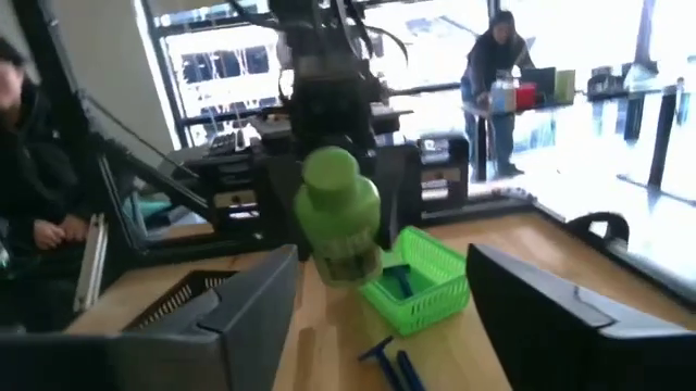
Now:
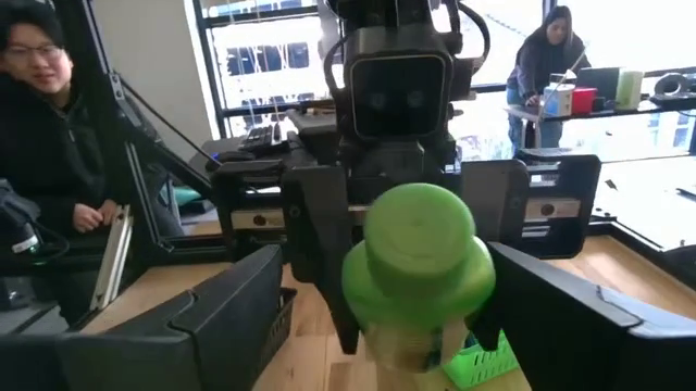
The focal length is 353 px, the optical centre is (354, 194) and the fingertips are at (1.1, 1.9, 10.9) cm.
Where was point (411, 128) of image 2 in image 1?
[342, 126]
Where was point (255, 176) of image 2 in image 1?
[230, 166]
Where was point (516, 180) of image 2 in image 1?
[411, 155]
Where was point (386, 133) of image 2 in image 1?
[325, 130]
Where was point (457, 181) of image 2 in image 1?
[374, 160]
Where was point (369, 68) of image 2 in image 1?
[310, 86]
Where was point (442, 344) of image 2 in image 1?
[359, 248]
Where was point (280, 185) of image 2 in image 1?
[250, 172]
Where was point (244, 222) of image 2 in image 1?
[224, 201]
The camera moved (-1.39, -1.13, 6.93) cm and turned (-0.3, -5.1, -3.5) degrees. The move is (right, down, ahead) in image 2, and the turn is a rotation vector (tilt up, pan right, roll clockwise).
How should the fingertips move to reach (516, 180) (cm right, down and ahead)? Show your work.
Match in image 1: (411, 155)
Lens distortion: small
Corrected for the turn = (411, 155) rotated by (0.3, 5.1, 3.5) degrees = (446, 157)
Shift in x = 446 − 516 = -70 px
Pixels from centre = 446 − 354 = 92 px
Depth = (focal length × move right − pixels from centre × move ahead) ÷ shift = (353 × (-1.39) − 92 × 6.93) ÷ (-70) = (-490.67 − 637.56) ÷ (-70) = -1128.23 ÷ (-70) = 16.1 cm
Right of the camera = (x − centre x) × depth ÷ focal length = (516 − 354) × 16.1 ÷ 353 = 7.4 cm
Down from the camera = (y − centre y) × depth ÷ focal length = (180 − 194) × 16.1 ÷ 353 = -0.6 cm
Offset = (right, down, depth) − fingertips = (7.4, -0.6, 16.1) − (1.1, 1.9, 10.9) = (6.3, -2.5, 5.2) cm
Between the fingers? no
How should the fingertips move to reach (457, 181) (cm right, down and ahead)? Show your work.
Match in image 1: (374, 160)
Lens distortion: small
Corrected for the turn = (374, 160) rotated by (0.3, 5.1, 3.5) degrees = (408, 160)
Shift in x = 408 − 457 = -49 px
Pixels from centre = 408 − 354 = 54 px
Depth = (focal length × move right − pixels from centre × move ahead) ÷ shift = (353 × (-1.39) − 54 × 6.93) ÷ (-49) = (-490.67 − 374.22) ÷ (-49) = -864.89 ÷ (-49) = 17.7 cm
Right of the camera = (x − centre x) × depth ÷ focal length = (457 − 354) × 17.7 ÷ 353 = 5.2 cm
Down from the camera = (y − centre y) × depth ÷ focal length = (181 − 194) × 17.7 ÷ 353 = -0.7 cm
Offset = (right, down, depth) − fingertips = (5.2, -0.7, 17.7) − (1.1, 1.9, 10.9) = (4.1, -2.6, 6.8) cm
Between the fingers? no
